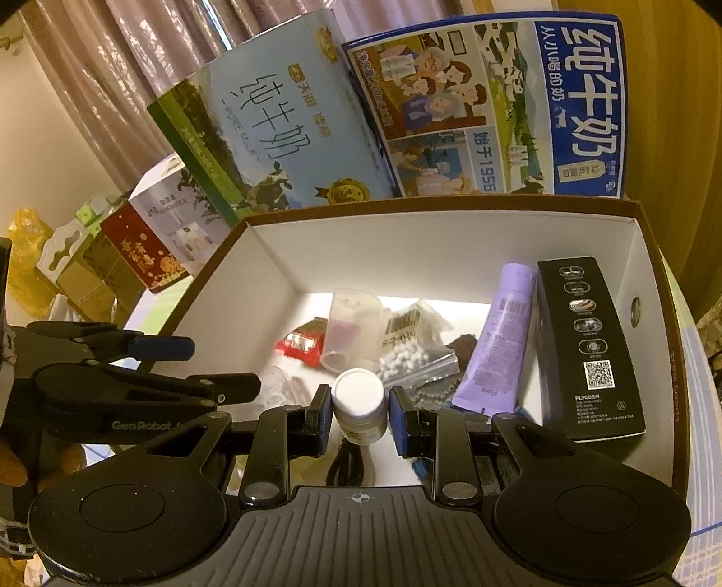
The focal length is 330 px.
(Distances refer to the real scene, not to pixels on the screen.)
The distance of the spot at pixel (404, 146) from the spot at pixel (210, 116) is about 21 cm.
The distance of the spot at pixel (145, 427) from the spot at pixel (125, 432) is about 1 cm.
The distance of the spot at pixel (98, 373) from the spot at pixel (150, 389) is about 3 cm.
The z-distance from the camera to the spot at pixel (98, 373) is 12 cm.
Of the spot at pixel (125, 432) and the spot at pixel (210, 116), the lower depth value goes to the spot at pixel (125, 432).
The depth at the spot at pixel (191, 202) is 37 cm.
